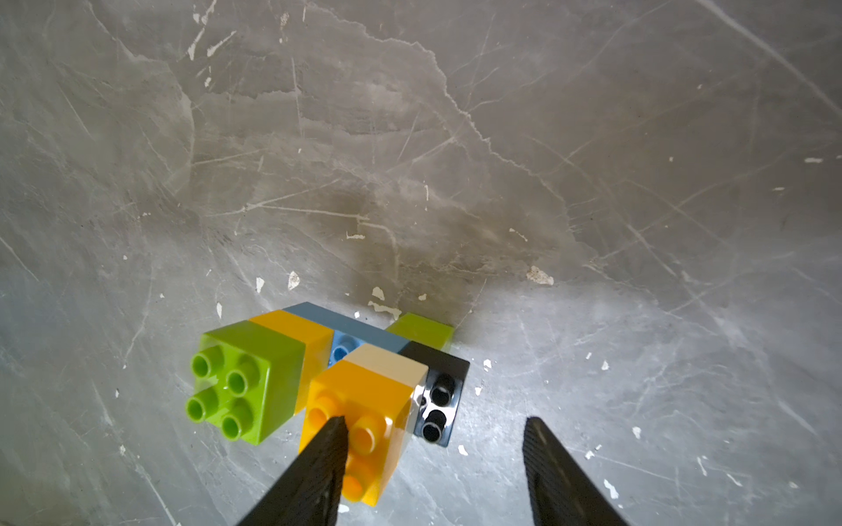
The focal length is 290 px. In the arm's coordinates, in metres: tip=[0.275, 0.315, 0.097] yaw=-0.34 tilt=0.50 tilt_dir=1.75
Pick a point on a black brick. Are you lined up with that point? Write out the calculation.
Black brick: pixel (439, 378)
Going straight down, the gripper lands at: (453, 388)
Error right in the picture ≈ -0.006 m
Error up in the picture ≈ 0.003 m
Picture right, in the arm's axes = (cos(yaw), sin(yaw)) = (cos(-0.34), sin(-0.34)) = (0.943, -0.333)
Picture up, in the arm's axes = (-sin(yaw), cos(yaw)) = (0.333, 0.943)
Move = error right × picture right + error up × picture up = -0.006 × (0.943, -0.333) + 0.003 × (0.333, 0.943) = (-0.005, 0.005) m
Target = tip + move = (0.275, 0.315) + (-0.005, 0.005) = (0.270, 0.320) m
Distance to move = √((-0.005)² + 0.005²) = 0.007 m
Lined up (within 0.02 m)? 0.007 < 0.02, so yes
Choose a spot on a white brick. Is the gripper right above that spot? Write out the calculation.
White brick: pixel (387, 365)
Going straight down, the gripper lands at: (453, 388)
Error right in the picture ≈ -0.024 m
Error up in the picture ≈ 0.013 m
Picture right, in the arm's axes = (cos(yaw), sin(yaw)) = (cos(-0.34), sin(-0.34)) = (0.943, -0.333)
Picture up, in the arm's axes = (-sin(yaw), cos(yaw)) = (0.333, 0.943)
Move = error right × picture right + error up × picture up = -0.024 × (0.943, -0.333) + 0.013 × (0.333, 0.943) = (-0.018, 0.020) m
Target = tip + move = (0.275, 0.315) + (-0.018, 0.020) = (0.257, 0.335) m
Distance to move = √((-0.018)² + 0.020²) = 0.027 m
Lined up (within 0.02 m)? 0.027 ≥ 0.02, so no
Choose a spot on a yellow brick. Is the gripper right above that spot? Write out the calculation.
Yellow brick: pixel (365, 401)
Going straight down, the gripper lands at: (453, 388)
Error right in the picture ≈ -0.021 m
Error up in the picture ≈ 0.009 m, after correcting for the viewing angle (in raw pixels, the point is below the landing spot)
Picture right, in the arm's axes = (cos(yaw), sin(yaw)) = (cos(-0.34), sin(-0.34)) = (0.943, -0.333)
Picture up, in the arm's axes = (-sin(yaw), cos(yaw)) = (0.333, 0.943)
Move = error right × picture right + error up × picture up = -0.021 × (0.943, -0.333) + 0.009 × (0.333, 0.943) = (-0.017, 0.015) m
Target = tip + move = (0.275, 0.315) + (-0.017, 0.015) = (0.258, 0.330) m
Distance to move = √((-0.017)² + 0.015²) = 0.023 m
Lined up (within 0.02 m)? 0.023 ≥ 0.02, so no
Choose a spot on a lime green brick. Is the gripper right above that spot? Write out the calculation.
Lime green brick: pixel (246, 382)
Going straight down, the gripper lands at: (453, 388)
Error right in the picture ≈ -0.068 m
Error up in the picture ≈ 0.011 m
Picture right, in the arm's axes = (cos(yaw), sin(yaw)) = (cos(-0.34), sin(-0.34)) = (0.943, -0.333)
Picture up, in the arm's axes = (-sin(yaw), cos(yaw)) = (0.333, 0.943)
Move = error right × picture right + error up × picture up = -0.068 × (0.943, -0.333) + 0.011 × (0.333, 0.943) = (-0.060, 0.033) m
Target = tip + move = (0.275, 0.315) + (-0.060, 0.033) = (0.215, 0.348) m
Distance to move = √((-0.060)² + 0.033²) = 0.068 m
Lined up (within 0.02 m)? 0.068 ≥ 0.02, so no
